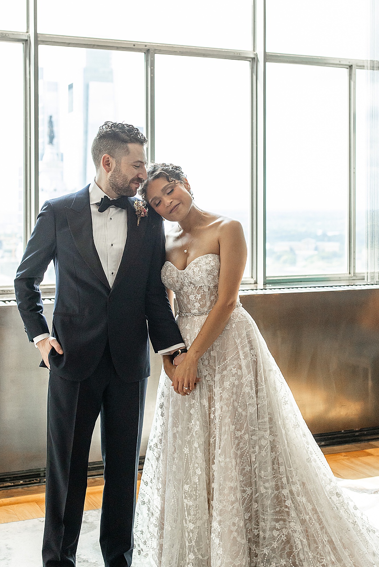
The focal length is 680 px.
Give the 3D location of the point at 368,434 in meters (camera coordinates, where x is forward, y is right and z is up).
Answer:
(4.78, 1.23, -1.04)

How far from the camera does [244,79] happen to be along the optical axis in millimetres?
4858

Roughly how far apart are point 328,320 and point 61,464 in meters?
2.62

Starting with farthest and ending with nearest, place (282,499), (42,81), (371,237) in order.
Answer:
(371,237), (42,81), (282,499)

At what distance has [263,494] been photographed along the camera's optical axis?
2.45 meters

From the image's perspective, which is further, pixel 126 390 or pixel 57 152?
pixel 57 152

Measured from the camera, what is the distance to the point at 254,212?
4918mm

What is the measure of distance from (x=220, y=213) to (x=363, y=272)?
4.08ft

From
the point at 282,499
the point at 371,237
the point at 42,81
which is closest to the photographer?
the point at 282,499

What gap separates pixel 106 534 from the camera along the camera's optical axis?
2.65 m

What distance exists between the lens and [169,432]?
8.36 ft

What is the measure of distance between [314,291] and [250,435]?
7.45 feet

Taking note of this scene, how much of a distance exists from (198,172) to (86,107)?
911mm

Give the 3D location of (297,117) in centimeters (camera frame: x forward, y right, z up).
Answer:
(503, 81, 124)

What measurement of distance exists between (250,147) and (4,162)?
1.77m

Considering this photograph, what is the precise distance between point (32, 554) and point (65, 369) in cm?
109

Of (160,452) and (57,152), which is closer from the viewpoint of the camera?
(160,452)

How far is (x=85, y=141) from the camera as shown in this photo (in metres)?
4.40

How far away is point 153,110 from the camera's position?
4520 mm

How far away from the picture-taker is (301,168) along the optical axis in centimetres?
508

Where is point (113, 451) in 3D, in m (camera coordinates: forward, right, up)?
(2.61, -0.29, -0.64)

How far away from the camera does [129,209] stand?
8.39ft

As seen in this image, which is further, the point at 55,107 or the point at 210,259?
the point at 55,107
